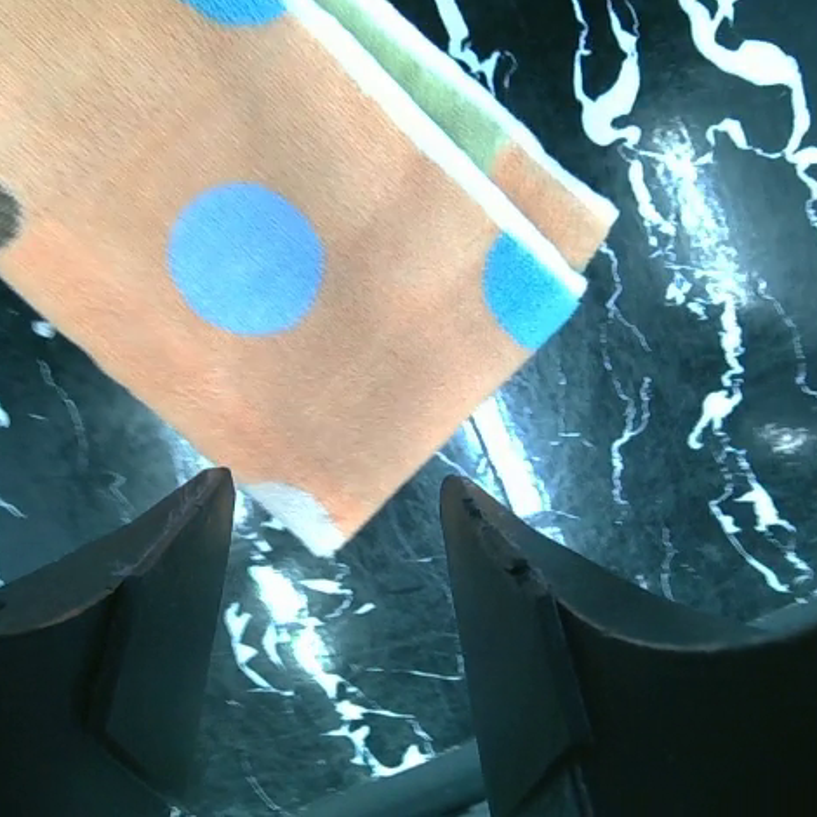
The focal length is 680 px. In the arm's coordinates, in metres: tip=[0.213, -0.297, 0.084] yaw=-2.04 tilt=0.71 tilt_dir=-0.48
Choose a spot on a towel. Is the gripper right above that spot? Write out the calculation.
Towel: at (247, 190)
Spot straight below the gripper: (336, 438)
Gap right in the picture ≈ -0.027 m
Gap up in the picture ≈ 0.073 m
Picture right, in the arm's axes = (cos(yaw), sin(yaw)) = (cos(-2.04), sin(-2.04)) = (-0.452, -0.892)
Picture up, in the arm's axes = (-sin(yaw), cos(yaw)) = (0.892, -0.452)
Move = gap right · picture right + gap up · picture up = -0.027 · (-0.452, -0.892) + 0.073 · (0.892, -0.452) = (0.077, -0.009) m
New position = tip + move = (0.213, -0.297) + (0.077, -0.009) = (0.290, -0.306) m
Distance to move = √(0.077² + (-0.009)²) = 0.078 m
Lined up (within 0.02 m)? 0.078 ≥ 0.02, so no
